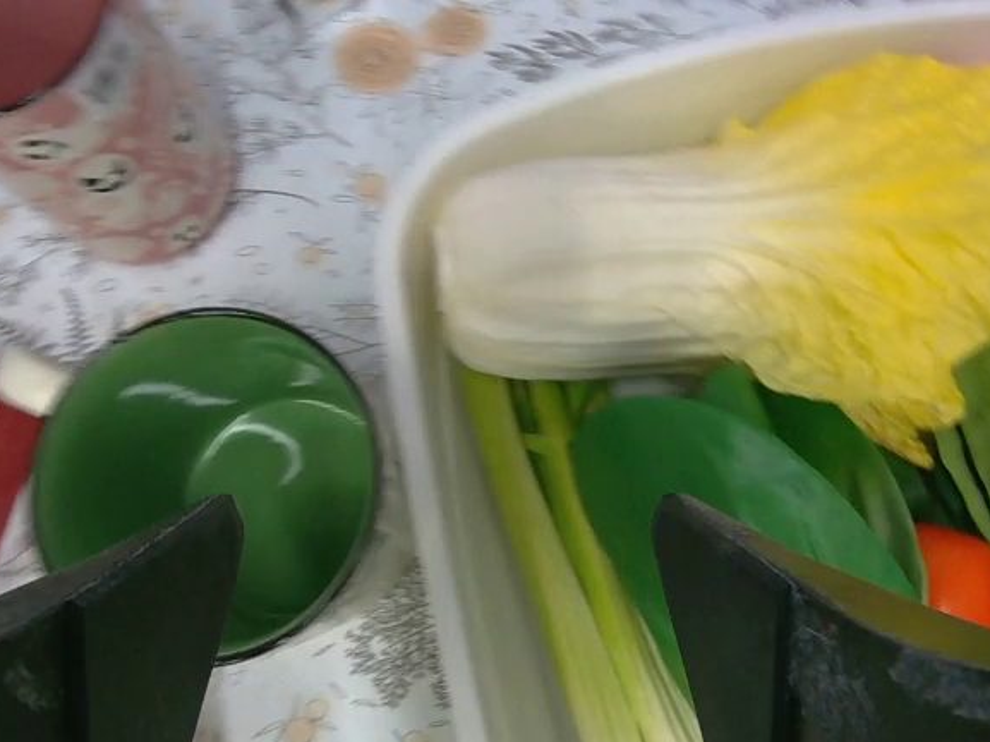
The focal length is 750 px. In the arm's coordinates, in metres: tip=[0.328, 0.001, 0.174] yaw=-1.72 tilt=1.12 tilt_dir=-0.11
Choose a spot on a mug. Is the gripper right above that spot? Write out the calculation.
Mug: pixel (50, 85)
Where the gripper would land: (475, 551)
Gap right in the picture ≈ -0.123 m
Gap up in the picture ≈ 0.135 m
Picture right, in the arm's axes = (cos(yaw), sin(yaw)) = (cos(-1.72), sin(-1.72)) = (-0.149, -0.989)
Picture up, in the arm's axes = (-sin(yaw), cos(yaw)) = (0.989, -0.149)
Move = gap right · picture right + gap up · picture up = -0.123 · (-0.149, -0.989) + 0.135 · (0.989, -0.149) = (0.152, 0.102) m
Goal = tip + move = (0.328, 0.001) + (0.152, 0.102) = (0.480, 0.103) m
Length of the move = √(0.152² + 0.102²) = 0.183 m
Lined up (within 0.02 m)? 0.183 ≥ 0.02, so no
